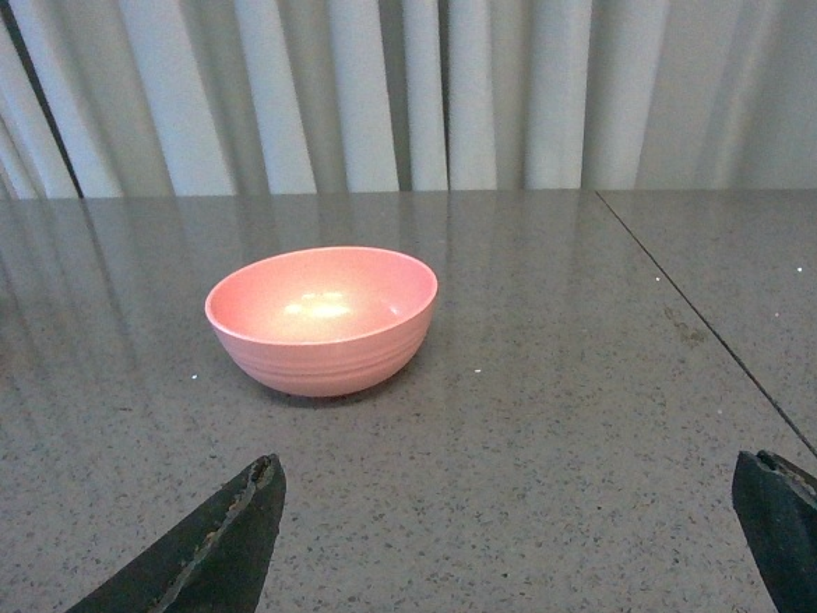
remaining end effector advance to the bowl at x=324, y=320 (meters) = 0.27
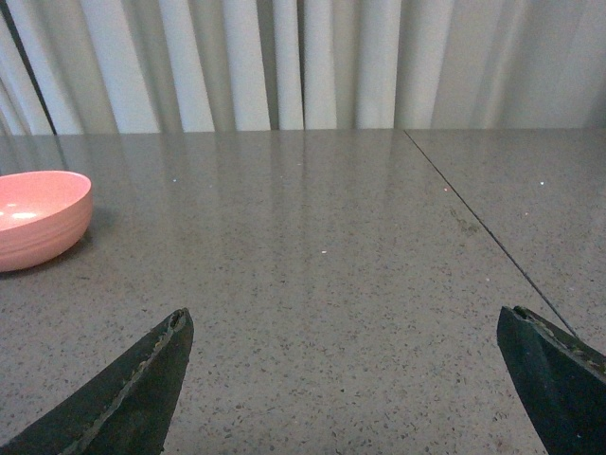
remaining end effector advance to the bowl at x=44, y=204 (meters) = 0.29
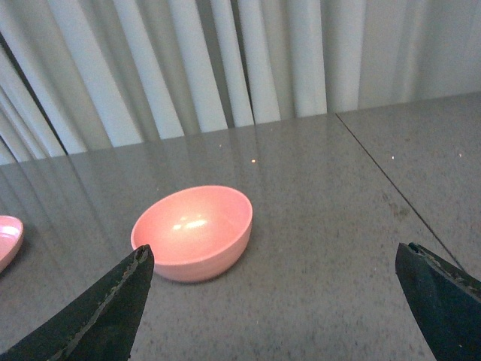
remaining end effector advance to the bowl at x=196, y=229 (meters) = 0.23
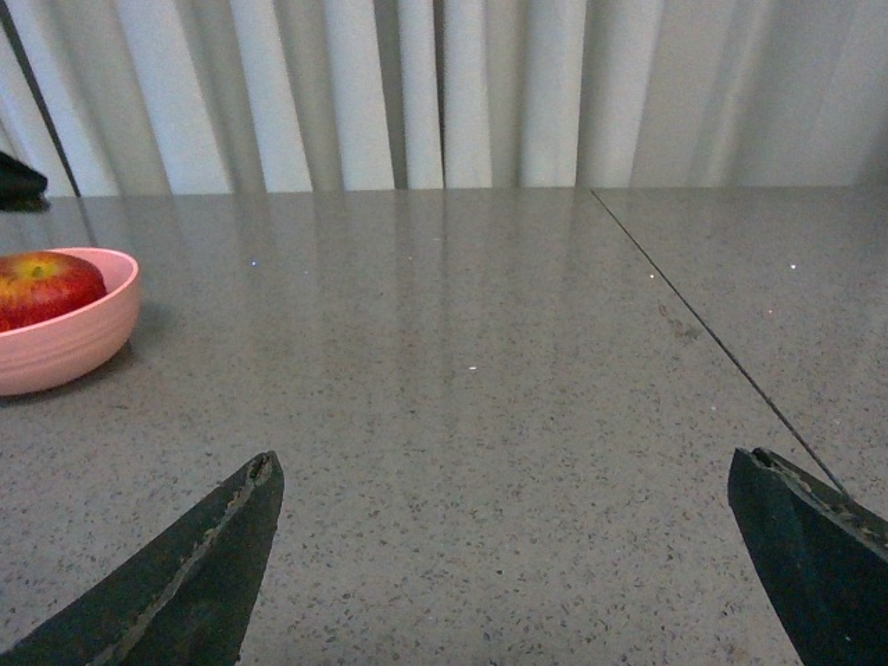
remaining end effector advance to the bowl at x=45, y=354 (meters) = 0.18
